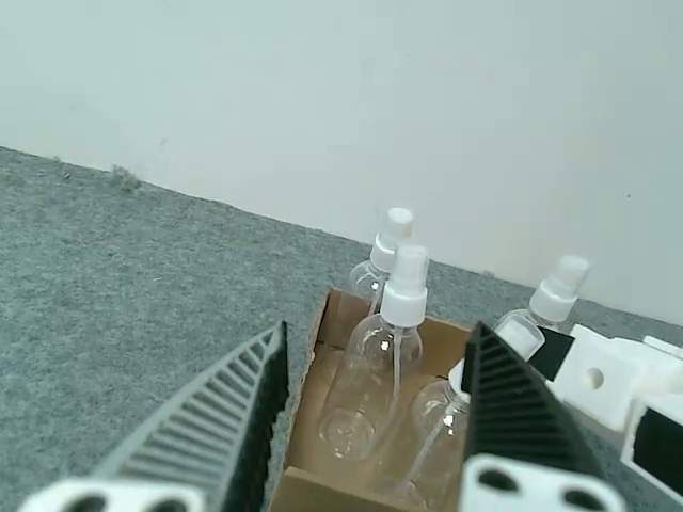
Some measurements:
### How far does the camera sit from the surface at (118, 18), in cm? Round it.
44 cm

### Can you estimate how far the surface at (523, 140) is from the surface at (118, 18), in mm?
390 mm

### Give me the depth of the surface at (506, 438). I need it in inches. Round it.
3 in

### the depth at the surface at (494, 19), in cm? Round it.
40 cm

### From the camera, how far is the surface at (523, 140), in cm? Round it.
46 cm

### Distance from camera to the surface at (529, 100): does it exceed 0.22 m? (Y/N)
Y

